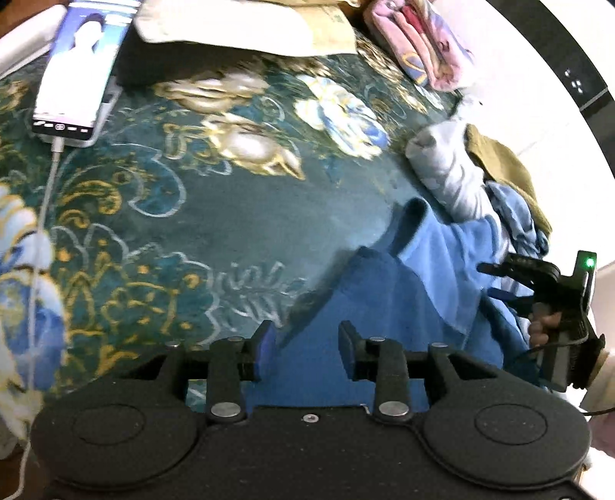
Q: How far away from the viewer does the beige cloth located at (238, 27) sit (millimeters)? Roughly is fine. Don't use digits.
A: Two hundred thirty-six millimetres.
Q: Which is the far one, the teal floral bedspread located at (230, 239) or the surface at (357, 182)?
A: The surface at (357, 182).
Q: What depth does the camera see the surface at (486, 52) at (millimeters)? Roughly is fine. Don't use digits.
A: One thousand ninety-eight millimetres.
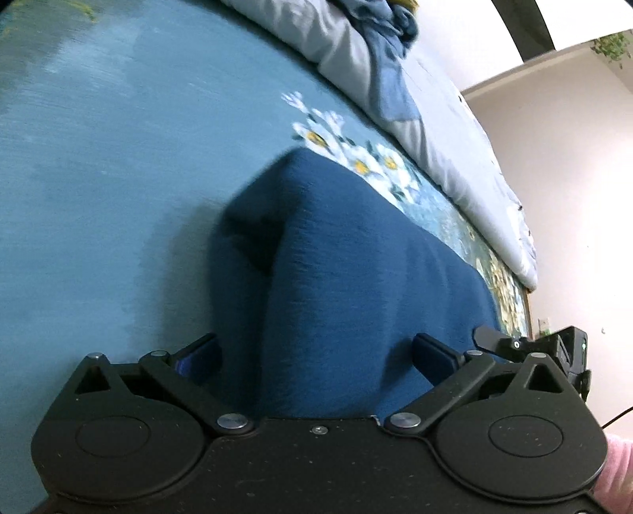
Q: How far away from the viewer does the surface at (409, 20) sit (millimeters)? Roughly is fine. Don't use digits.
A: Two hundred sixty-nine millimetres.
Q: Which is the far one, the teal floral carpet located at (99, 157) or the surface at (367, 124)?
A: The surface at (367, 124).
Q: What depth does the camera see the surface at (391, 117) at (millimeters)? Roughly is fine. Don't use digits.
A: Three hundred forty-nine millimetres.
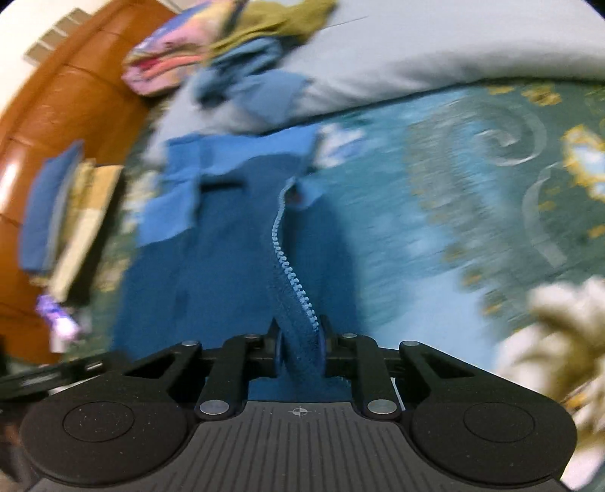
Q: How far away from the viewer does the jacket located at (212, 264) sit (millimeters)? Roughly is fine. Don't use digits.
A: Three hundred seventy millimetres.
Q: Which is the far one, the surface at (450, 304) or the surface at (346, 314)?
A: The surface at (346, 314).
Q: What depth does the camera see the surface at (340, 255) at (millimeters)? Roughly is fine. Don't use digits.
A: Two hundred sixty-five millimetres.
